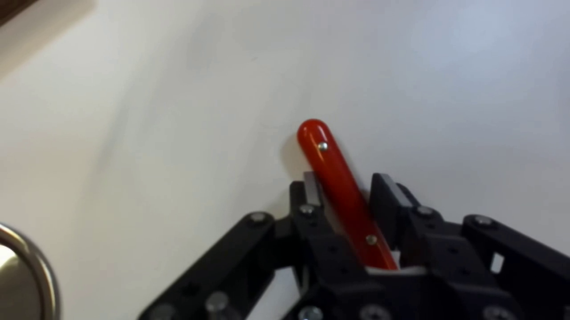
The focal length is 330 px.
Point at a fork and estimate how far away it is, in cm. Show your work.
Pixel: (345, 196)
Edges: (330, 205), (360, 190)
Size in the image = √((360 - 330)² + (205 - 190)²) = 34 px
Physical size ≈ 1.7 cm
Distance = focal length · physical size / size in the image = 330 · 1.7 / 34 = 16.5 cm
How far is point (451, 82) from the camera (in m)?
0.18
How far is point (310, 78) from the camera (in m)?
0.18
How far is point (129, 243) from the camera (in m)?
0.17
